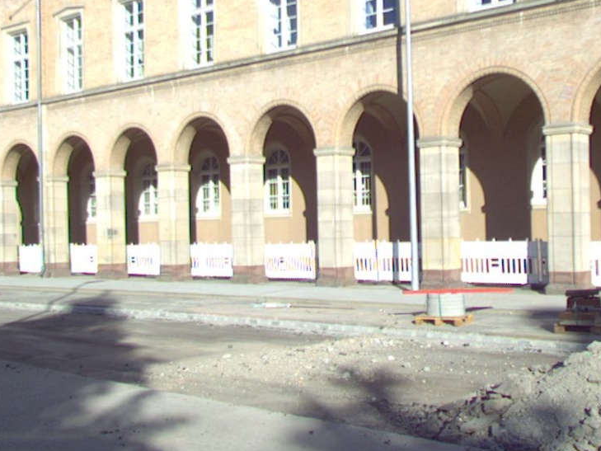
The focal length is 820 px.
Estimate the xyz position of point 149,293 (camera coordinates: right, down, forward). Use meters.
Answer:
(-3.93, 1.71, 21.50)

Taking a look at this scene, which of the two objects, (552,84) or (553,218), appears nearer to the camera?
(552,84)

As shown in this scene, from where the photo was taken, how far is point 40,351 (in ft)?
41.4

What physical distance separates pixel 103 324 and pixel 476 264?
8.38m

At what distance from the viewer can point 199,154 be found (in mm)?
28050

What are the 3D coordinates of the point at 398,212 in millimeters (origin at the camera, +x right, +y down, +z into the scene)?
(2731, -351, 22861)

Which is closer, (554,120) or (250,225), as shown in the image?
(554,120)

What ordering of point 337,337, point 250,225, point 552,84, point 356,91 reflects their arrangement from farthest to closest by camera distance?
point 250,225 > point 356,91 > point 552,84 > point 337,337

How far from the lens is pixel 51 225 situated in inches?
1111

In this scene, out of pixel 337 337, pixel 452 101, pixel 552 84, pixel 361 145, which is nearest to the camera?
pixel 337 337

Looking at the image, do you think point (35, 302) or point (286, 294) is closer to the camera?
point (286, 294)

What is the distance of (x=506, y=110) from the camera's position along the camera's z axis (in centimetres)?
2060

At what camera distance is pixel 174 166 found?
79.6ft

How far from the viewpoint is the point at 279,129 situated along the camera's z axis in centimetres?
2568

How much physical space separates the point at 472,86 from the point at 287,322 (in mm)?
6864

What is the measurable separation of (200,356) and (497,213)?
11458 millimetres

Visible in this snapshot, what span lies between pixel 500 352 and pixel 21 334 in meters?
8.54

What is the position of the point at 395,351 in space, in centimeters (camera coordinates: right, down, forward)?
(139, 179, 1200)

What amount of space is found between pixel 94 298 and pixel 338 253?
21.2ft

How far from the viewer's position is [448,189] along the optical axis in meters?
18.4

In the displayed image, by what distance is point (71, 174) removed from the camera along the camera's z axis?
32502 mm

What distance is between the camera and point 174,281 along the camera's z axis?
953 inches

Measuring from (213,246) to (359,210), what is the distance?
443cm
